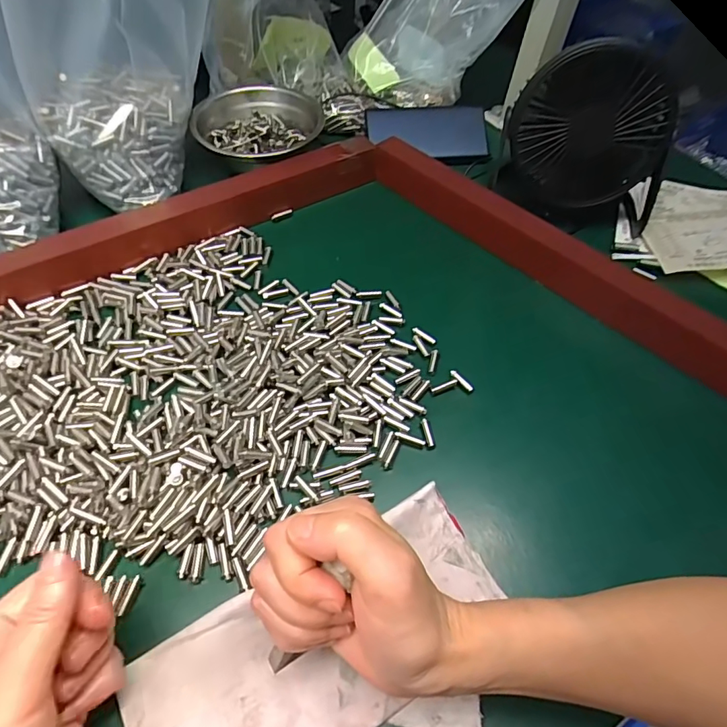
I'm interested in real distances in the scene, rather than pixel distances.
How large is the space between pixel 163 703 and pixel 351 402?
193 mm

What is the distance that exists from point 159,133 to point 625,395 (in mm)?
435

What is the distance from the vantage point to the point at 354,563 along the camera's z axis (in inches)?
7.16

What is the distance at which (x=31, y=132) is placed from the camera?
1.321 feet

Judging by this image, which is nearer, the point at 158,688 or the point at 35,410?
the point at 158,688

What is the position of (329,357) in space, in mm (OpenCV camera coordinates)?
(-24, -4, 353)

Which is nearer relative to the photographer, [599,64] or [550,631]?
[550,631]

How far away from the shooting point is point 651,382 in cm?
35.2

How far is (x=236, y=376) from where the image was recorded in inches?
13.68

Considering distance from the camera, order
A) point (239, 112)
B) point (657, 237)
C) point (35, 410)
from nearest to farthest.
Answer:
point (35, 410)
point (657, 237)
point (239, 112)

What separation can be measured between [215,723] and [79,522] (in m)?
0.133

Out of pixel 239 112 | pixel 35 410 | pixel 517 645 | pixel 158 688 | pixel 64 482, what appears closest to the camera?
pixel 517 645

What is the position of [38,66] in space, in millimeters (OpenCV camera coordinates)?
(-247, -225, 373)

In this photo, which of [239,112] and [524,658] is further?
[239,112]

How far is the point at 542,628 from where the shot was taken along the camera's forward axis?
0.213 meters

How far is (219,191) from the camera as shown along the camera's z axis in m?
0.449

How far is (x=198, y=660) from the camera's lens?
252mm

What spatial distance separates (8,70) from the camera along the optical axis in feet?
1.195

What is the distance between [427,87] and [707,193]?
0.305 m

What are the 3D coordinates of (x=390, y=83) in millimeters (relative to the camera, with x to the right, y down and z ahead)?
(28, -297, 521)

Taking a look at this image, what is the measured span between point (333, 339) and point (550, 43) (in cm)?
35.9

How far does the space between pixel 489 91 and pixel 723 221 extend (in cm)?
27.0

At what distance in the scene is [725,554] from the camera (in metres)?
0.315
